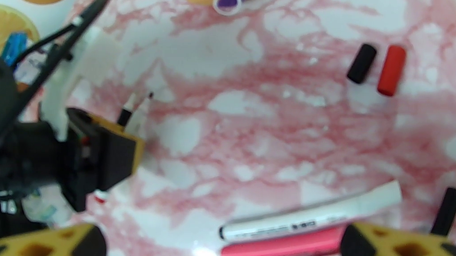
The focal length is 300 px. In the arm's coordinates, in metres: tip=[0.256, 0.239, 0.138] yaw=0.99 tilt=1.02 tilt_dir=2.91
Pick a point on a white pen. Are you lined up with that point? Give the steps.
White pen: pixel (308, 220)
Going straight down, the gripper lands at: (315, 235)
Gap right in the image ≈ -0.003 m
Gap up in the image ≈ 0.012 m
Image right, in the arm's axes = (cos(yaw), sin(yaw)) = (cos(0.99), sin(0.99)) = (0.549, 0.836)
Image up, in the arm's axes = (-sin(yaw), cos(yaw)) = (-0.836, 0.549)
Move = gap right × image right + gap up × image up = -0.003 × (0.549, 0.836) + 0.012 × (-0.836, 0.549) = (-0.012, 0.004) m
Goal = tip + move = (0.256, 0.239) + (-0.012, 0.004) = (0.244, 0.243) m
Distance to move = √((-0.012)² + 0.004²) = 0.013 m
Lined up (within 0.02 m)? 0.013 < 0.02, so yes
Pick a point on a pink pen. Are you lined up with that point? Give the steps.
Pink pen: pixel (281, 246)
Going straight down, the gripper lands at: (315, 235)
Gap right in the image ≈ -0.025 m
Gap up in the image ≈ -0.007 m
Image right, in the arm's axes = (cos(yaw), sin(yaw)) = (cos(0.99), sin(0.99)) = (0.549, 0.836)
Image up, in the arm's axes = (-sin(yaw), cos(yaw)) = (-0.836, 0.549)
Move = gap right × image right + gap up × image up = -0.025 × (0.549, 0.836) + (-0.007) × (-0.836, 0.549) = (-0.008, -0.025) m
Goal = tip + move = (0.256, 0.239) + (-0.008, -0.025) = (0.248, 0.214) m
Distance to move = √((-0.008)² + (-0.025)²) = 0.026 m
Lined up (within 0.02 m)? 0.026 ≥ 0.02, so no
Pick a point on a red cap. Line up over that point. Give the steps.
Red cap: pixel (391, 71)
Going straight down, the gripper lands at: (315, 235)
Gap right in the image ≈ 0.075 m
Gap up in the image ≈ 0.108 m
Image right, in the arm's axes = (cos(yaw), sin(yaw)) = (cos(0.99), sin(0.99)) = (0.549, 0.836)
Image up, in the arm's axes = (-sin(yaw), cos(yaw)) = (-0.836, 0.549)
Move = gap right × image right + gap up × image up = 0.075 × (0.549, 0.836) + 0.108 × (-0.836, 0.549) = (-0.049, 0.122) m
Goal = tip + move = (0.256, 0.239) + (-0.049, 0.122) = (0.207, 0.361) m
Distance to move = √((-0.049)² + 0.122²) = 0.131 m
Lined up already (within 0.02 m)? 0.131 ≥ 0.02, so no
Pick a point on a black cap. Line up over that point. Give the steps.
Black cap: pixel (362, 62)
Going straight down, the gripper lands at: (315, 235)
Gap right in the image ≈ 0.055 m
Gap up in the image ≈ 0.121 m
Image right, in the arm's axes = (cos(yaw), sin(yaw)) = (cos(0.99), sin(0.99)) = (0.549, 0.836)
Image up, in the arm's axes = (-sin(yaw), cos(yaw)) = (-0.836, 0.549)
Move = gap right × image right + gap up × image up = 0.055 × (0.549, 0.836) + 0.121 × (-0.836, 0.549) = (-0.071, 0.112) m
Goal = tip + move = (0.256, 0.239) + (-0.071, 0.112) = (0.185, 0.351) m
Distance to move = √((-0.071)² + 0.112²) = 0.133 m
Lined up already (within 0.02 m)? 0.133 ≥ 0.02, so no
